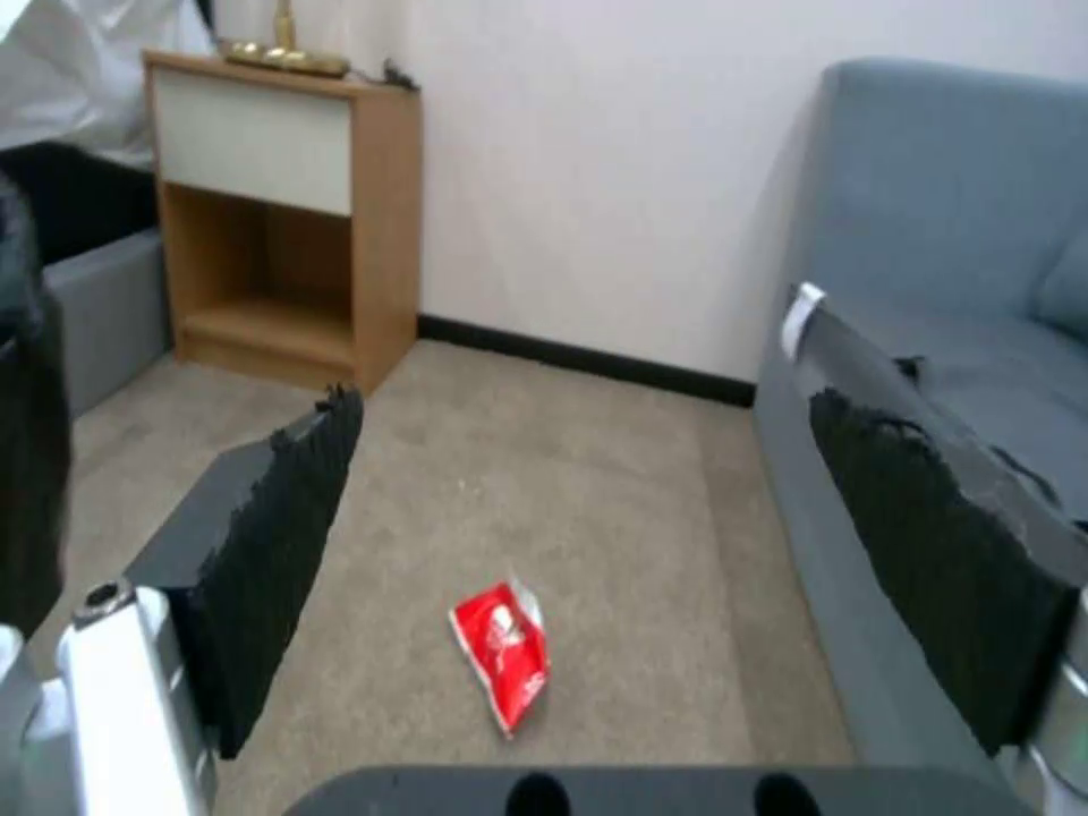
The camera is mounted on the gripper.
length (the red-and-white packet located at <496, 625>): 142 millimeters
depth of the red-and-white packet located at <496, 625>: 641 millimeters
